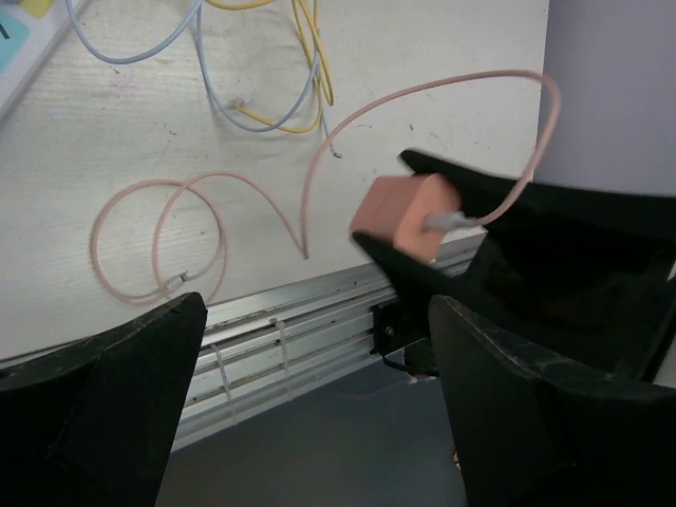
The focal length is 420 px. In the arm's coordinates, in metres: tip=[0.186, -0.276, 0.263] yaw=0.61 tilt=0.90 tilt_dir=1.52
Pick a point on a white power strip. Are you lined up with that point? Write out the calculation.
White power strip: at (34, 25)
Going straight down, the gripper lands at: (141, 226)
Error right in the image ≈ -0.059 m
Error up in the image ≈ 0.133 m
Image right, in the arm's axes = (cos(yaw), sin(yaw)) = (cos(0.61), sin(0.61)) = (0.820, 0.573)
Image up, in the arm's axes = (-sin(yaw), cos(yaw)) = (-0.573, 0.820)
Move = error right × image right + error up × image up = -0.059 × (0.820, 0.573) + 0.133 × (-0.573, 0.820) = (-0.125, 0.075) m
Goal = tip + move = (0.186, -0.276) + (-0.125, 0.075) = (0.061, -0.201) m
Length of the move = √((-0.125)² + 0.075²) = 0.146 m
Lined up (within 0.02 m)? 0.146 ≥ 0.02, so no
